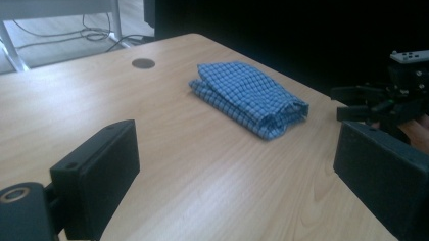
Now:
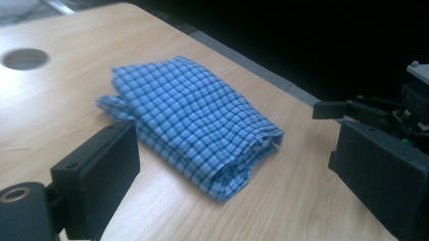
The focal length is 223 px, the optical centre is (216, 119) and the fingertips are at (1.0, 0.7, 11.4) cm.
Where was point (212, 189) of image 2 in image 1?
[261, 129]
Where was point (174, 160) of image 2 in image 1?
[236, 115]
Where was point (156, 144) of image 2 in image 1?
[225, 106]
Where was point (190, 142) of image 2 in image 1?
[247, 102]
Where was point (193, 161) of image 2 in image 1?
[249, 112]
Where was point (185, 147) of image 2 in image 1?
[244, 105]
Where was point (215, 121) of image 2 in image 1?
[261, 95]
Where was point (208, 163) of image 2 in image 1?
[259, 112]
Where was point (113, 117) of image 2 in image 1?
[198, 92]
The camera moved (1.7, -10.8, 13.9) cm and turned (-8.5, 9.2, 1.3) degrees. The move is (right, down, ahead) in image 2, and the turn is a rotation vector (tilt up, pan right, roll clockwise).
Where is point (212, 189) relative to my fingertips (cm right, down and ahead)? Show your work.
Same point in image 1: (261, 129)
Lens distortion: small
Without the rotation = (261, 129) rotated by (8.5, -9.2, -1.3) degrees = (224, 95)
Parallax in y = 95 - 189 = -94 px
Pixels from centre = 95 - 119 = -24 px
Depth = (focal length * move down - pixels from centre * move ahead) / parallax = (223 * (-10.8) - (-24) * 13.9) / (-94) = (-2408.4 - (-333.6)) / (-94) = -2074.8 / (-94) = 22.1 cm
Right of the camera = (x - centre x) * depth / focal length = (212 - 216) * 22.1 / 223 = -0.4 cm
Down from the camera = (y - centre y) * depth / focal length = (189 - 119) * 22.1 / 223 = 6.9 cm
From the fingertips = (right, down, depth) - fingertips = (-0.4, 6.9, 22.1) - (1.0, 0.7, 11.4) = (-1.4, 6.2, 10.7) cm
Between the fingers? no
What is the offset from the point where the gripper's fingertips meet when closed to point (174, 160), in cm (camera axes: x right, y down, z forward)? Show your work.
Same point in image 1: (236, 115)
Lens distortion: small
Without the rotation = (236, 115) rotated by (8.5, -9.2, -1.3) degrees = (200, 81)
Parallax in y = 81 - 160 = -79 px
Pixels from centre = 81 - 119 = -38 px
Depth = (focal length * move down - pixels from centre * move ahead) / parallax = (223 * (-10.8) - (-38) * 13.9) / (-79) = (-2408.4 - (-528.2)) / (-79) = -1880.2 / (-79) = 23.8 cm
Right of the camera = (x - centre x) * depth / focal length = (174 - 216) * 23.8 / 223 = -4.5 cm
Down from the camera = (y - centre y) * depth / focal length = (160 - 119) * 23.8 / 223 = 4.4 cm
From the fingertips = (right, down, depth) - fingertips = (-4.5, 4.4, 23.8) - (1.0, 0.7, 11.4) = (-5.5, 3.7, 12.4) cm
Between the fingers? no
